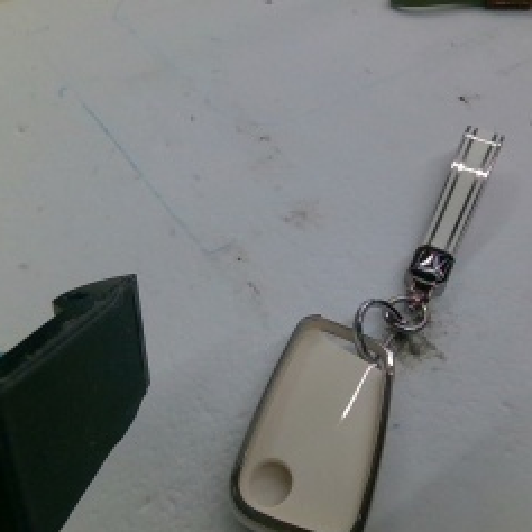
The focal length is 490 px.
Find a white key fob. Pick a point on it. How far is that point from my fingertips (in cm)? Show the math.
Where the fingertips would meet: pixel (372, 296), depth ~ 11.2 cm
White key fob: pixel (308, 459), depth ~ 14.1 cm
Ahead = object depth - fingertip depth = 14.1 - 11.2 = 2.9 cm
Right of the fingertips ~ -1.6 cm
Down from the fingertips ~ 4.9 cm
Distance = sqrt(ahead**2 + right**2 + down**2) = sqrt(2.9**2 + (-1.6)**2 + 4.9**2) = 5.9 cm
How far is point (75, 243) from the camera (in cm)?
19.9
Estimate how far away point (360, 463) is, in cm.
14.1
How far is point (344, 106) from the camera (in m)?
0.263
